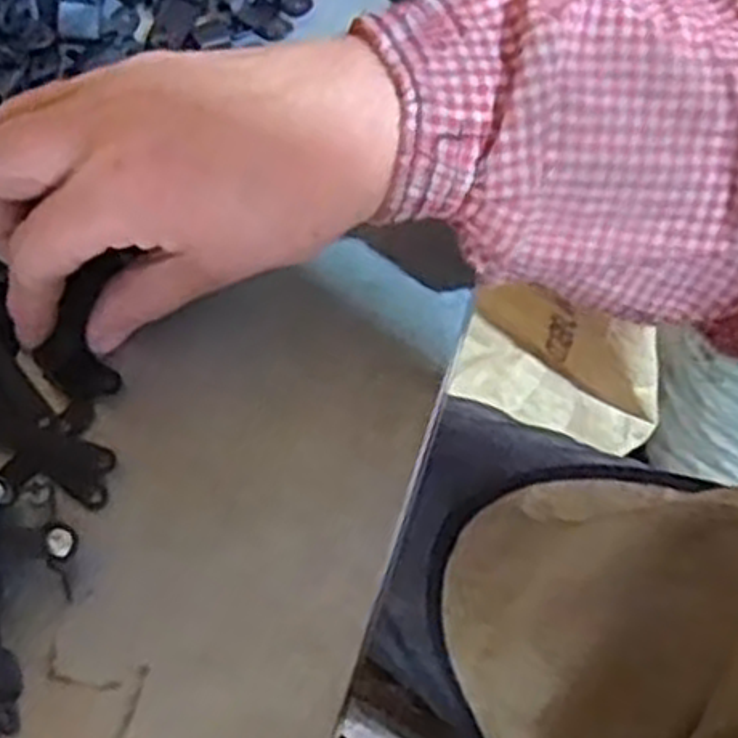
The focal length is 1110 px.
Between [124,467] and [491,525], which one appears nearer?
[124,467]

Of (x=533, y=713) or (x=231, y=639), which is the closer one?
(x=231, y=639)

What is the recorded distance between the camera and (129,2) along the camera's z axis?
1.401ft

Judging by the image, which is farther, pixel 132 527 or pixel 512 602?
pixel 512 602

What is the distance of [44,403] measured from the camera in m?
0.362

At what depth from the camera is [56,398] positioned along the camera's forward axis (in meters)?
0.362

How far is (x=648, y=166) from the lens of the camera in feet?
1.061

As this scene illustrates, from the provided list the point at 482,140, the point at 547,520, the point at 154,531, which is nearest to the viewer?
the point at 482,140

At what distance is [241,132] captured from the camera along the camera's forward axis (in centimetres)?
30.5

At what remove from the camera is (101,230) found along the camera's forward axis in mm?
312

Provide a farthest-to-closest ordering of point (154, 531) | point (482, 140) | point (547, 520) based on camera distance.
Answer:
point (547, 520), point (154, 531), point (482, 140)

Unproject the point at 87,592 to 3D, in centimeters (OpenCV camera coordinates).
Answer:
(-8.7, 6.9, 33.9)

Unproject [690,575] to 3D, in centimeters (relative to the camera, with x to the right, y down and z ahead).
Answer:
(14.4, 9.3, 49.7)

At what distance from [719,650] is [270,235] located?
299 mm

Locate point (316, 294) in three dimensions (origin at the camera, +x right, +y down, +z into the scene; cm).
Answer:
(-1.8, -2.6, 37.8)

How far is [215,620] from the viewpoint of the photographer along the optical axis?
33.4cm

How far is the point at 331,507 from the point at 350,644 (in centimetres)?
4.4

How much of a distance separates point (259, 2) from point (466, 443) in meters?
0.242

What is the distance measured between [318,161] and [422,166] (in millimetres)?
29

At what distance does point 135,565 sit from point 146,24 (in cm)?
21.0

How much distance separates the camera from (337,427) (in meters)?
0.360

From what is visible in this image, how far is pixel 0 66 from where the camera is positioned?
0.401m

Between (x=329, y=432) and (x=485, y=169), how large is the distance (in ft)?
0.334
